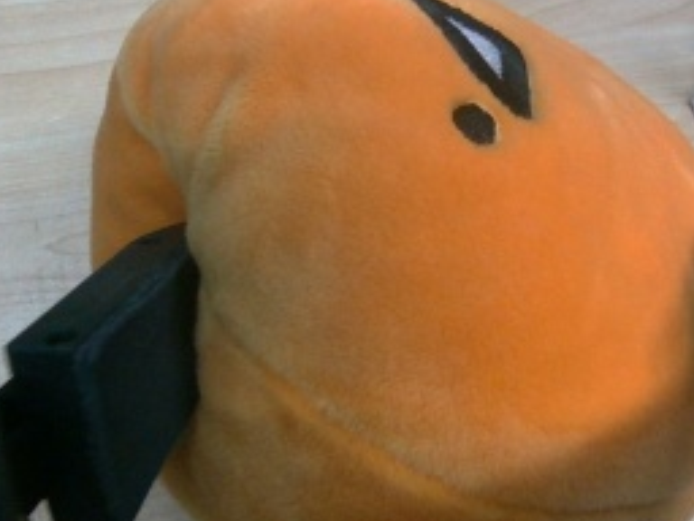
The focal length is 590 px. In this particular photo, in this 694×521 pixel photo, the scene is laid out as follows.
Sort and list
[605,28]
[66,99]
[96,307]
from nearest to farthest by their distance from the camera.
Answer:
[96,307]
[66,99]
[605,28]

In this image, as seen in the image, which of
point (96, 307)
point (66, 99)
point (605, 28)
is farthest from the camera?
point (605, 28)

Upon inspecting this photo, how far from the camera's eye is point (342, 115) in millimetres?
77

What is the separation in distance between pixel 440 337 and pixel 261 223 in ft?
0.09

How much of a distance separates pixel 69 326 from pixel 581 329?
0.06 meters

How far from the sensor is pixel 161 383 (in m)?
0.08

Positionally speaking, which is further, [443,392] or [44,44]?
[44,44]

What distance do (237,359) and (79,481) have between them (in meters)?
0.02

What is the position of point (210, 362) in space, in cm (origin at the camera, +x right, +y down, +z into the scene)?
(-1.8, 1.3, 8.1)

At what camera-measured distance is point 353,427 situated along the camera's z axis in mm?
71

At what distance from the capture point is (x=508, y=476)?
71mm

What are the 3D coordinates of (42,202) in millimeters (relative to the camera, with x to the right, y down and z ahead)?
(-89, -17, 181)

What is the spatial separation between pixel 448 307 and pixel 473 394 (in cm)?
1.1

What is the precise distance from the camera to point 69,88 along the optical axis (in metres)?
0.20

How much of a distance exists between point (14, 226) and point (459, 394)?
154mm

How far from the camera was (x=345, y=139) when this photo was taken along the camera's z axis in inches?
2.98

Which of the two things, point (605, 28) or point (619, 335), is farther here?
point (605, 28)

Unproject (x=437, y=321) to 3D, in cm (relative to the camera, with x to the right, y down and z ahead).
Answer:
(1.1, 0.7, 7.2)

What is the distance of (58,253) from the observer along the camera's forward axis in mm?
175

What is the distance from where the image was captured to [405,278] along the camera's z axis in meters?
0.07

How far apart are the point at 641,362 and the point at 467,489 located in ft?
0.10

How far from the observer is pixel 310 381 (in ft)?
0.24

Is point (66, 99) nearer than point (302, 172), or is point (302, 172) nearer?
point (302, 172)
